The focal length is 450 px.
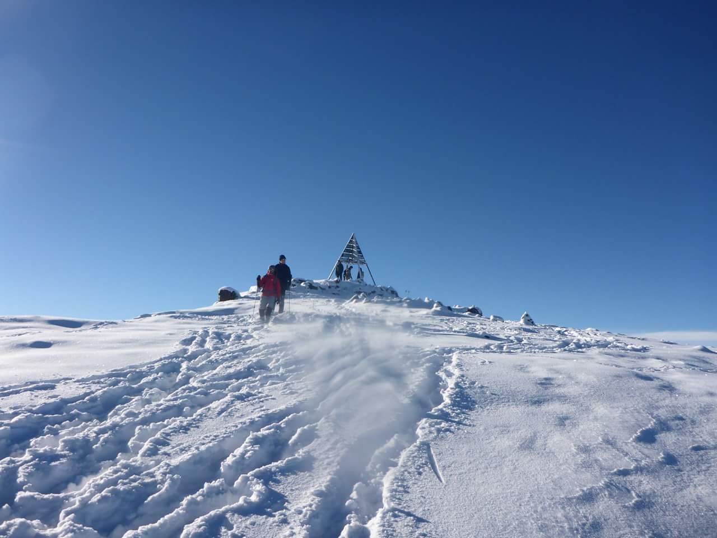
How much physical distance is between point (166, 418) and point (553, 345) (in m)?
8.55

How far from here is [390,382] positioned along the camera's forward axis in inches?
279

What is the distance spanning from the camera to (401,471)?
4.55 meters

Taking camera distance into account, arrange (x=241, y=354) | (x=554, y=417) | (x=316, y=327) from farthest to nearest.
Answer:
1. (x=316, y=327)
2. (x=241, y=354)
3. (x=554, y=417)

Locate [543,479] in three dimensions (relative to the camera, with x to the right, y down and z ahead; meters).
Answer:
(1.79, 2.03, 4.36)

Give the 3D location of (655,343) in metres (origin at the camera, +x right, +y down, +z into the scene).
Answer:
(7.75, 1.95, 11.74)

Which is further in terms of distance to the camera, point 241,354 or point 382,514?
point 241,354

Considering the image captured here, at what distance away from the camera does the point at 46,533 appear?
3578mm

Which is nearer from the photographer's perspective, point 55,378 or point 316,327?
point 55,378

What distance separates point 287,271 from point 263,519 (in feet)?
35.8

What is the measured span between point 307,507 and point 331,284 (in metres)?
22.0

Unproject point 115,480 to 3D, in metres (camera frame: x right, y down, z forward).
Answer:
(-2.30, 2.00, 4.26)

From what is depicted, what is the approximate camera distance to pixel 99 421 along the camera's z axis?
5.62 meters

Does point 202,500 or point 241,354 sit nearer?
point 202,500

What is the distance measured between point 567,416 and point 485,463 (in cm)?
163

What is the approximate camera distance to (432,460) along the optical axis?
15.5ft

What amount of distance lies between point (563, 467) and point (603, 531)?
0.84 m

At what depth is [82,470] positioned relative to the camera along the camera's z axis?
451cm

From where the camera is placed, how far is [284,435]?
5.31 metres

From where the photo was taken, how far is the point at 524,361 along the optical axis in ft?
27.1

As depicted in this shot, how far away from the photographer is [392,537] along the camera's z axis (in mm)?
3600

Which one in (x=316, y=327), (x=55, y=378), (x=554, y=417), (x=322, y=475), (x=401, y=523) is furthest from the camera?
(x=316, y=327)

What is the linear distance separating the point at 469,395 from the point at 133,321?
11690 mm
